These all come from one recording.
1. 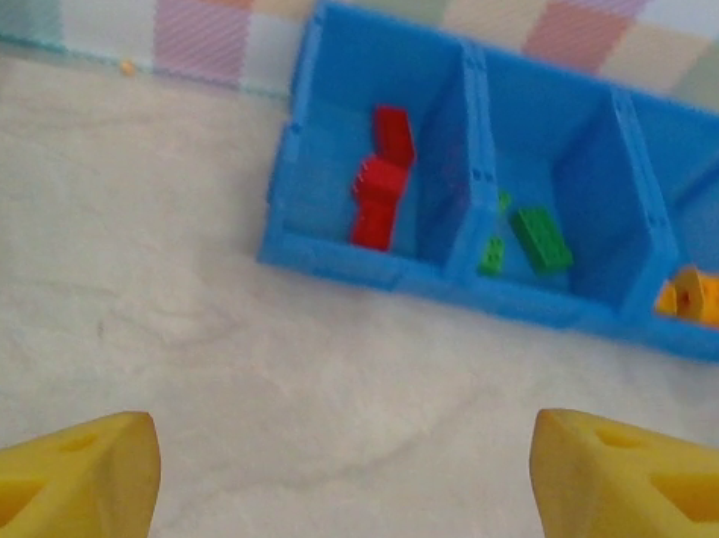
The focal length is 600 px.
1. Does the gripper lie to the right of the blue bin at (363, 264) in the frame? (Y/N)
N
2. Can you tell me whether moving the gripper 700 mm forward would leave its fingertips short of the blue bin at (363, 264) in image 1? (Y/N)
N
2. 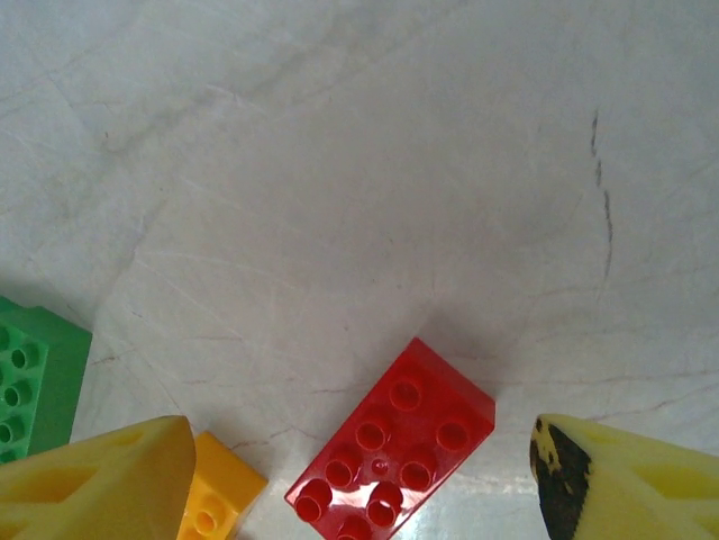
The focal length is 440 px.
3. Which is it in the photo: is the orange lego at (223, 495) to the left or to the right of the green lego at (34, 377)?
right
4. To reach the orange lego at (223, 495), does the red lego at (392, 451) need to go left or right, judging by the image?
left
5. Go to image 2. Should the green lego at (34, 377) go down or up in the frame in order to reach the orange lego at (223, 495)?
down
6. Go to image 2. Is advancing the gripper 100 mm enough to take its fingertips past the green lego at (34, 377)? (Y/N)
Y
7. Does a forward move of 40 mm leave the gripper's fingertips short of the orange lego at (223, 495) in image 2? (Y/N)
N
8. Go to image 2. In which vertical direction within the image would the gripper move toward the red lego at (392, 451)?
down
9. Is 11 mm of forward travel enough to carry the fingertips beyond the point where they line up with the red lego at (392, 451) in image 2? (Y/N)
N
